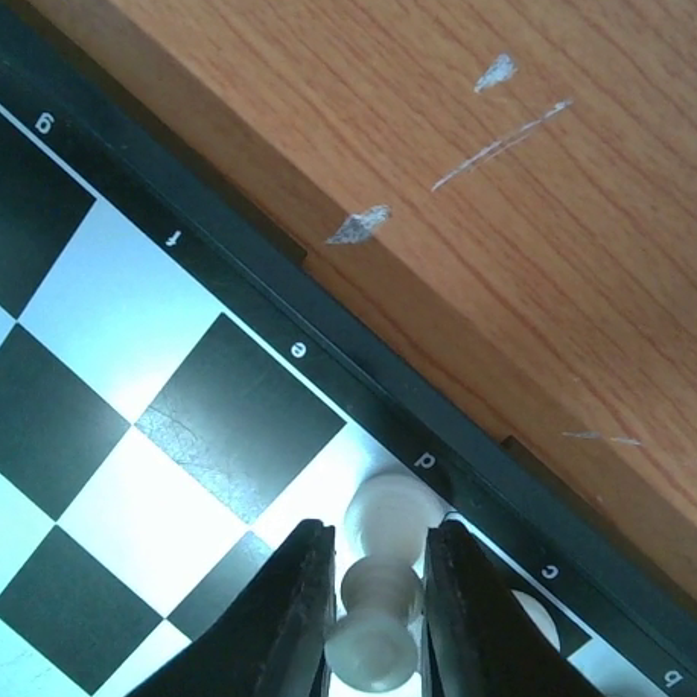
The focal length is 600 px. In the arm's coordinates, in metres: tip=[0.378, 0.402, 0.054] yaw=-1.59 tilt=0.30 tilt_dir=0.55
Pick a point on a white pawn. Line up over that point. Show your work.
White pawn: pixel (372, 650)
Where the gripper would land: (384, 552)
Error right in the picture ≈ 0.002 m
Error up in the picture ≈ -0.001 m
Picture right, in the arm's axes = (cos(yaw), sin(yaw)) = (cos(-1.59), sin(-1.59)) = (-0.019, -1.000)
Picture up, in the arm's axes = (-sin(yaw), cos(yaw)) = (1.000, -0.019)
Move = error right * picture right + error up * picture up = 0.002 * (-0.019, -1.000) + (-0.001) * (1.000, -0.019) = (-0.001, -0.002) m
New position = tip + move = (0.378, 0.402) + (-0.001, -0.002) = (0.377, 0.400) m
Distance to move = sqrt((-0.001)^2 + (-0.002)^2) = 0.002 m
Lined up before the move (within 0.02 m)? 0.002 < 0.02, so yes
